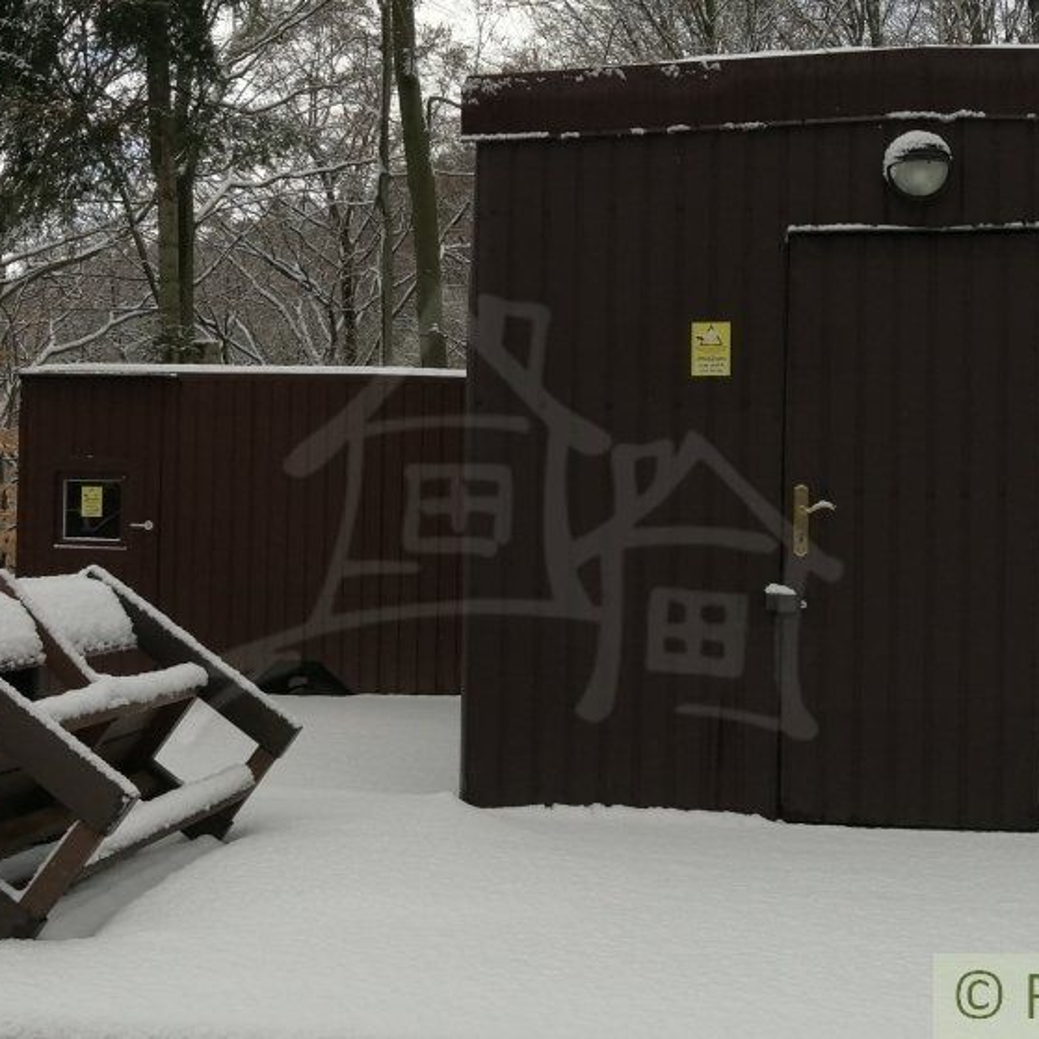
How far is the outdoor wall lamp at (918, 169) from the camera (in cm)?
457.8
